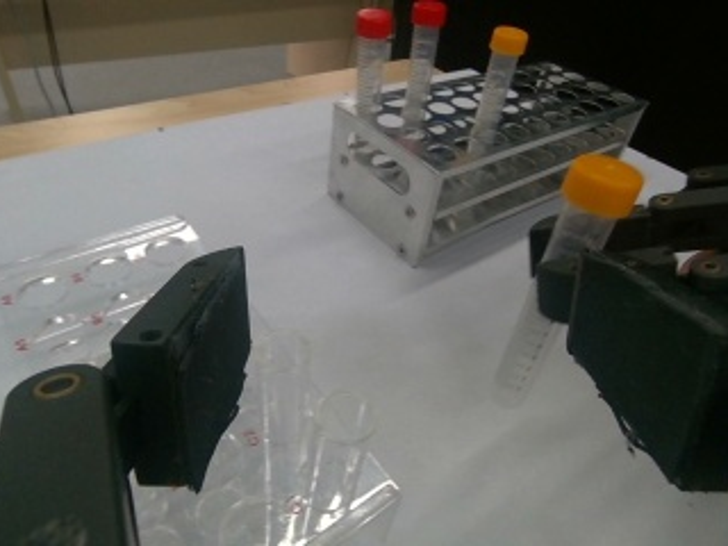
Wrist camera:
How far off is the surface at (553, 242) from whoever took this picture, in mm? Digits only.
163
How much is the distance from the surface at (485, 360) to the surface at (690, 476), in mm? Digits only.
206
How far apart are the surface at (64, 44) and the surface at (387, 346) in real space, point to point, in mm? Digits only.
1476
Looking at this photo, what's the depth of the surface at (690, 476), in mm? Digits only.
72
Depth of the surface at (387, 346) from the viewer, in mm? Digits only.
275
Is distance camera to the surface at (64, 44) smaller than 600 mm?
No.
need distance the surface at (287, 114) to the surface at (553, 242)
Measure in mm. Digits only.
369
Need to know if the surface at (485, 360) is further from the camera than the surface at (228, 392).
Yes.
